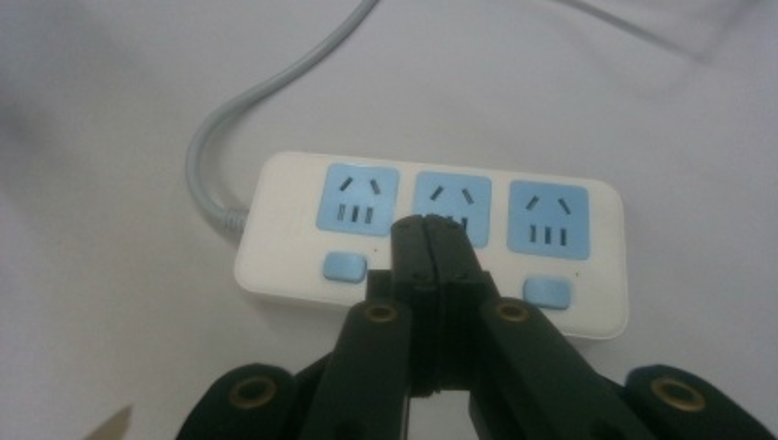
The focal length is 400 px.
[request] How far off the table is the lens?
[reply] 19.6 cm
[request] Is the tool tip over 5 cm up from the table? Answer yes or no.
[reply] yes
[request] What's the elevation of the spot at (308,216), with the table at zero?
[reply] 3.0 cm
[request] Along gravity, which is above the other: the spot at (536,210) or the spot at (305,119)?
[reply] the spot at (536,210)
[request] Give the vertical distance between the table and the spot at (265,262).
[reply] 3.0 cm
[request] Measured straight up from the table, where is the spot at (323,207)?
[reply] 3.0 cm
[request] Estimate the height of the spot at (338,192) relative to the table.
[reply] 3.0 cm
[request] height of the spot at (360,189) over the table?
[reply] 3.0 cm
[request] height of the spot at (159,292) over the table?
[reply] 0.0 cm
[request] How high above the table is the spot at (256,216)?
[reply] 3.0 cm
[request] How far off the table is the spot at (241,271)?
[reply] 3.0 cm
